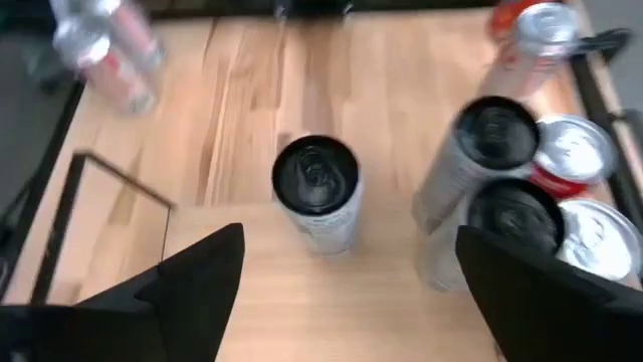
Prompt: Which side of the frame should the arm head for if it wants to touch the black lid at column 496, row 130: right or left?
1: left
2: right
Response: 2

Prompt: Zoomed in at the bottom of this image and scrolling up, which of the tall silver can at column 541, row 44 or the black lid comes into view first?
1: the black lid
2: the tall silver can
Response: 1

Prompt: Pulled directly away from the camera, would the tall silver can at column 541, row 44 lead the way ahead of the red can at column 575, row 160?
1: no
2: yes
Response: 2

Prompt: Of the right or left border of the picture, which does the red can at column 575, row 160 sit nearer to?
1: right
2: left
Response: 1

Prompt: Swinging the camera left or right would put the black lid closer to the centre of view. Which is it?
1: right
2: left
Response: 1

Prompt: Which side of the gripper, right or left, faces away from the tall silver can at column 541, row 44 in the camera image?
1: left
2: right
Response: 1

